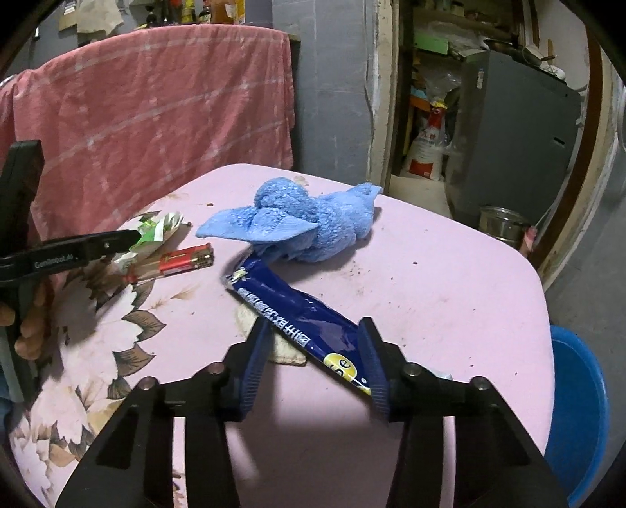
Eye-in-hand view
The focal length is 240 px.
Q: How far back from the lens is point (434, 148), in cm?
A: 123.9 cm.
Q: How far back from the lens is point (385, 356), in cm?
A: 8.5 cm.
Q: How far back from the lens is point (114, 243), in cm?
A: 15.4 cm.
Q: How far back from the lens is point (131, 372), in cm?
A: 11.1 cm.
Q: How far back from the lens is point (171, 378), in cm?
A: 11.3 cm.
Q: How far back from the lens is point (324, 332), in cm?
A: 12.1 cm.
